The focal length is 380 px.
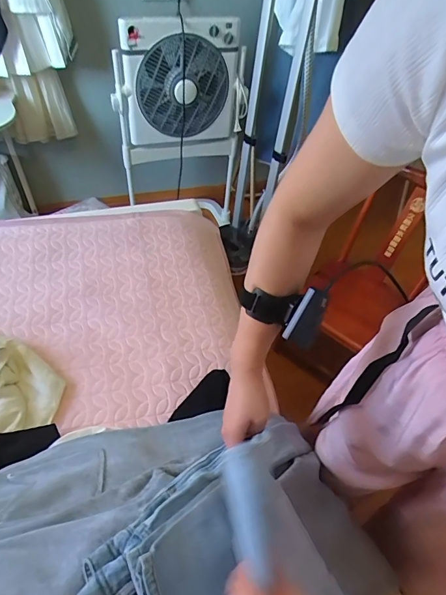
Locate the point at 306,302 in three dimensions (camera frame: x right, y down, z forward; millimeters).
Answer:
(96, 6, 441)

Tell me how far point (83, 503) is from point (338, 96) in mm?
536

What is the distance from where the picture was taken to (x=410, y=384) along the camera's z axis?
1.532 feet

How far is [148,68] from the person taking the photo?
1152 millimetres

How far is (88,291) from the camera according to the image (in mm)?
923

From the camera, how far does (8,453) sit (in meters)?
0.659

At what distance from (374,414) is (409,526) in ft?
0.711

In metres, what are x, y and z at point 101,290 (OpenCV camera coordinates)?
(-0.295, -0.017, 0.926)

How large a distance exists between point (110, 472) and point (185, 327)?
38.9 cm

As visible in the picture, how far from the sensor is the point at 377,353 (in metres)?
0.544

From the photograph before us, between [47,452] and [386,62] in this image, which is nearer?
[386,62]

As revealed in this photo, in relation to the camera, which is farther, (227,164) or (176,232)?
(227,164)

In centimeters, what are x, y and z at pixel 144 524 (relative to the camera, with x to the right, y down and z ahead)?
(-9.1, 26.1, 43.6)

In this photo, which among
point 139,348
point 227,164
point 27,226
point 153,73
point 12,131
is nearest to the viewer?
point 139,348

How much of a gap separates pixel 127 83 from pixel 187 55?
19.3cm

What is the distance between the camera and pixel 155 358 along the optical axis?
82.9cm

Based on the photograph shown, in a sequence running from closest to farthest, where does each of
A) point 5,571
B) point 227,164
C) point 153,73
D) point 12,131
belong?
point 5,571, point 153,73, point 12,131, point 227,164

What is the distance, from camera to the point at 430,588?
25.03 inches

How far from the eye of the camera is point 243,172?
51.32 inches

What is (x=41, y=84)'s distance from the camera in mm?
1280

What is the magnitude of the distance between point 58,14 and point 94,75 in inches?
12.90

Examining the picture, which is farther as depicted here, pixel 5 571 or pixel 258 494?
pixel 5 571

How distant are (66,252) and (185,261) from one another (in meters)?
0.304
